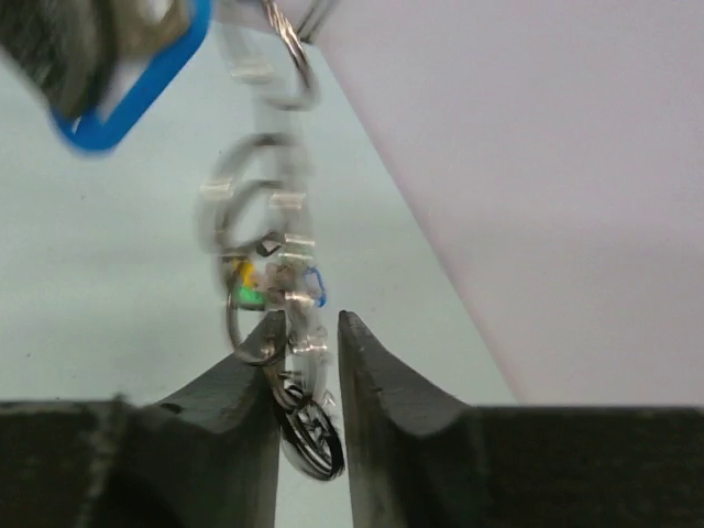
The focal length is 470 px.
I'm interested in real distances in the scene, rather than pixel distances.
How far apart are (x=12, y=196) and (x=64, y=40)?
0.41m

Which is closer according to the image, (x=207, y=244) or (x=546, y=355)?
(x=207, y=244)

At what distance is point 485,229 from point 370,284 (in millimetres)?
209

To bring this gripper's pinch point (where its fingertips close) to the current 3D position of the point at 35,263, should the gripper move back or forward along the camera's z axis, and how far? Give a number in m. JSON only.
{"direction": "forward", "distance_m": 0.229}

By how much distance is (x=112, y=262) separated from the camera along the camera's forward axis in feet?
1.39

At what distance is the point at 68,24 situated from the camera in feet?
0.24

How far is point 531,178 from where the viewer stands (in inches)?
26.34

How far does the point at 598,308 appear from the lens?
63.1 cm

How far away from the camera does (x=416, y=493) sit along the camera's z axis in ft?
0.18

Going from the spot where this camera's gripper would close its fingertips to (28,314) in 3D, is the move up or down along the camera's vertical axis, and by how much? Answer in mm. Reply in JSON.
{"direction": "down", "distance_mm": 22}

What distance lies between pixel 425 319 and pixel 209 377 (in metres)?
0.60

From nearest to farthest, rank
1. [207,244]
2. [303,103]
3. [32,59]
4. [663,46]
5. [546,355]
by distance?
[32,59]
[207,244]
[663,46]
[546,355]
[303,103]

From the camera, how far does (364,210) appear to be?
2.342 feet

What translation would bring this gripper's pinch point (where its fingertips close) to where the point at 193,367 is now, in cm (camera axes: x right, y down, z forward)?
(-13.3, 7.7, 27.2)

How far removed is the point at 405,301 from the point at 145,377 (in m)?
0.37

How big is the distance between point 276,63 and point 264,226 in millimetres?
355

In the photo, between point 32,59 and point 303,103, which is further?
point 303,103

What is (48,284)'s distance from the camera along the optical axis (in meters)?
0.38

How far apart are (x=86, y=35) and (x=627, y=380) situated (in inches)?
27.32

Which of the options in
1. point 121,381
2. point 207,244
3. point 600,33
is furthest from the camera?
point 600,33

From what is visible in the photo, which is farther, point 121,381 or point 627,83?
point 627,83

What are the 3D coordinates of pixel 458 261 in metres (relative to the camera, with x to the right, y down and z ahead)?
(0.164, -0.004, 0.757)

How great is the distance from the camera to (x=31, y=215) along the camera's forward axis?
396 millimetres

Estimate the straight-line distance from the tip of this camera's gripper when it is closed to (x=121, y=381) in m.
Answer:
0.30

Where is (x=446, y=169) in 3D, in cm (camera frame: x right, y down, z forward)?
(14.5, -14.7, 75.3)

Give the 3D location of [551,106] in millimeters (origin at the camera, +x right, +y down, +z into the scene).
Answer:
(261, -208, 642)

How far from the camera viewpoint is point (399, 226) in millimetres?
752
